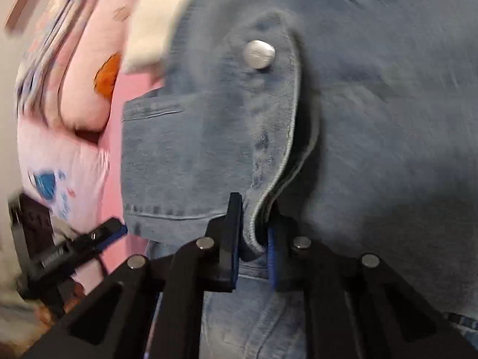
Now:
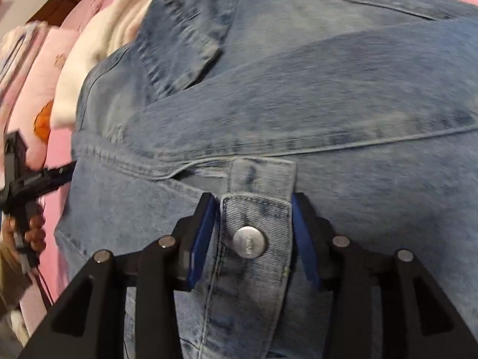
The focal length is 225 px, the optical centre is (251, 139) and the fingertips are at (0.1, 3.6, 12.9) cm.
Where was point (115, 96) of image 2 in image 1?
[246, 9]
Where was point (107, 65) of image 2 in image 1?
out of view
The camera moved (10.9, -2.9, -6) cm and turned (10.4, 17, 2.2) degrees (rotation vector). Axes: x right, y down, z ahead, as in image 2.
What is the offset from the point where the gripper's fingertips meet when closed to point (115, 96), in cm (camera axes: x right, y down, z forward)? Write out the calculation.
Match in image 1: (246, 9)
Lens distortion: too large to triangulate
Estimated depth ≈ 23.4 cm
Right of the camera ≈ -16.5 cm
Down from the camera ≈ -5.2 cm
Offset = (right, down, depth) − fingertips = (-16.5, -5.2, 23.4) − (0.1, 3.6, 12.9) = (-16.6, -8.8, 10.5) cm
Would closing now pinch that exact spot? no
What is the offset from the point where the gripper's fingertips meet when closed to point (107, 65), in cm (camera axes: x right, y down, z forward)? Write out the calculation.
Match in image 1: out of view, so can't triangulate
Estimated depth ≈ 23.8 cm
Right of the camera ≈ -18.7 cm
Down from the camera ≈ -9.7 cm
Offset = (right, down, depth) − fingertips = (-18.7, -9.7, 23.8) − (0.1, 3.6, 12.9) = (-18.8, -13.3, 10.9) cm
Would closing now pinch that exact spot? no
